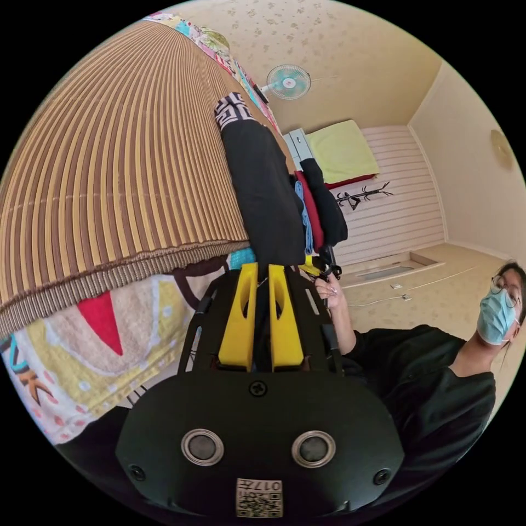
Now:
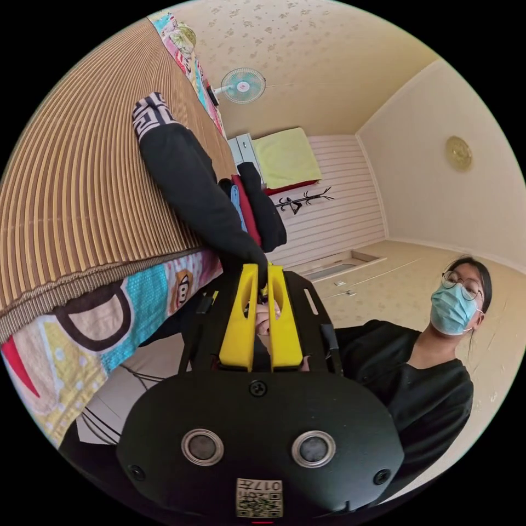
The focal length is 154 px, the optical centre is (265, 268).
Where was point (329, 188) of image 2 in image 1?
[387, 183]
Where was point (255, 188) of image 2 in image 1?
[318, 183]
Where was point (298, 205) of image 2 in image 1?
[356, 200]
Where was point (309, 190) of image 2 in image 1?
[367, 185]
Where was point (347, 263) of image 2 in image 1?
[405, 266]
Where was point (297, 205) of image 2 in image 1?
[356, 201]
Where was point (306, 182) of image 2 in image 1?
[363, 177]
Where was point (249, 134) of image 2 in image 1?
[301, 129]
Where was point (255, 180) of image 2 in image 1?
[317, 175]
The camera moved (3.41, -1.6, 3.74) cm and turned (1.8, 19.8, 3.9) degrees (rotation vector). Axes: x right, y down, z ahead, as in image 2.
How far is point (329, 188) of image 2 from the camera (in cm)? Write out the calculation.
Same point in image 1: (387, 183)
Lens distortion: too large to triangulate
Depth by eye ≈ 252.1 cm
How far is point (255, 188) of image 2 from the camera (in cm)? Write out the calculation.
Same point in image 1: (318, 183)
Lens distortion: too large to triangulate
Depth by eye ≈ 61.6 cm
